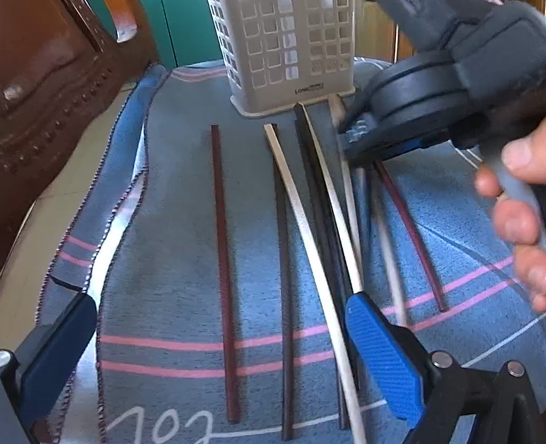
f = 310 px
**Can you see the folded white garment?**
No

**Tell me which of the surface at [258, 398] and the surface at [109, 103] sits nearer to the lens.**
The surface at [258, 398]

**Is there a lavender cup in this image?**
No

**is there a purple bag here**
No

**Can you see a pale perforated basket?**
Yes

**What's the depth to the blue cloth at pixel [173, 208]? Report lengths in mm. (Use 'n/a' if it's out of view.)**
200 mm

